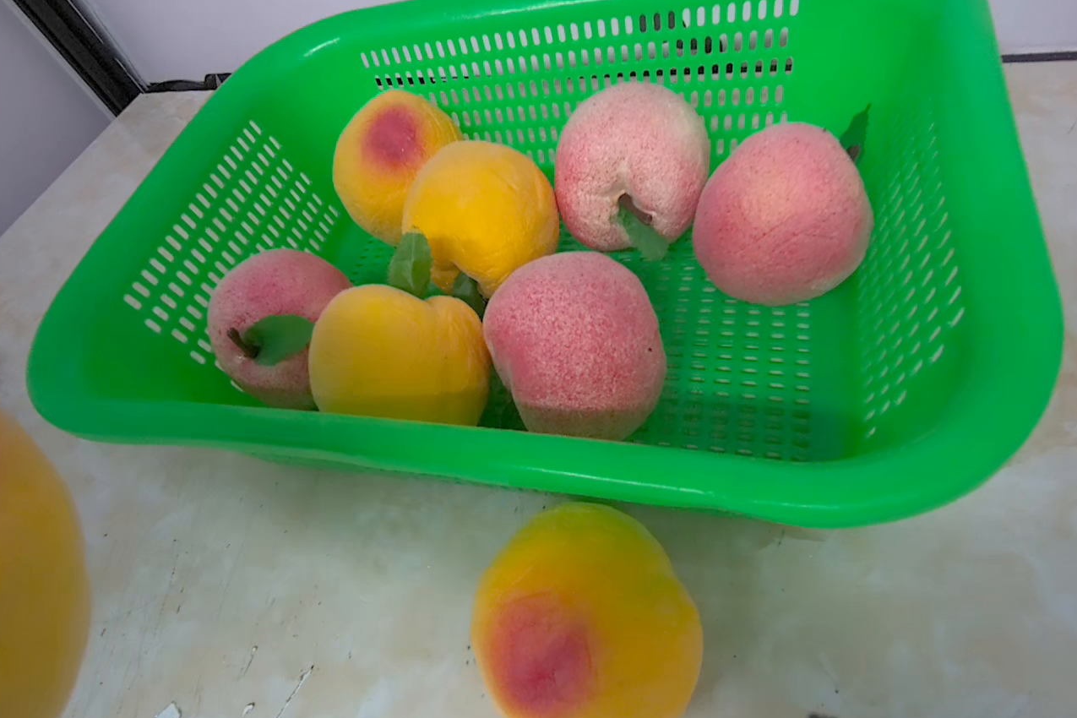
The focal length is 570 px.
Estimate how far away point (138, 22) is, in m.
0.56
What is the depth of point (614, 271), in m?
0.23
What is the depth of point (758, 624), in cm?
21.9
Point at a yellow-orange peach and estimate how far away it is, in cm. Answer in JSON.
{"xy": [585, 633], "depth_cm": 16.5}
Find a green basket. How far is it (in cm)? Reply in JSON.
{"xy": [1014, 297], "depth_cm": 15.8}
